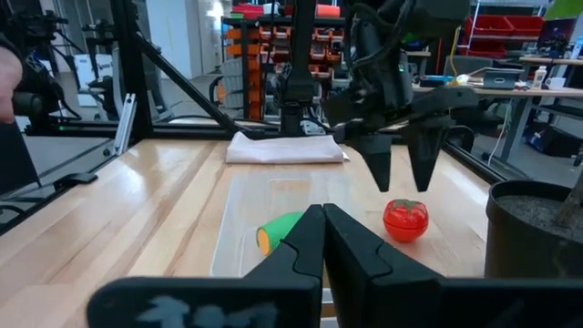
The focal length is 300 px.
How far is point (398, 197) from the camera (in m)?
0.47
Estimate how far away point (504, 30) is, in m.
3.44
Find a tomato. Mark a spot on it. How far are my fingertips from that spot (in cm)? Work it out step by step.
Where the fingertips would meet: pixel (321, 215), depth ~ 10.9 cm
Tomato: pixel (405, 220), depth ~ 35.3 cm
Forward = object depth - fingertip depth = 35.3 - 10.9 = 24.4 cm
Right of the fingertips ~ 12.4 cm
Down from the fingertips ~ 4.7 cm
Straight-line distance = sqrt(forward**2 + right**2 + down**2) = sqrt(24.4**2 + 12.4**2 + 4.7**2) = 27.8 cm
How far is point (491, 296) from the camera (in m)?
0.04
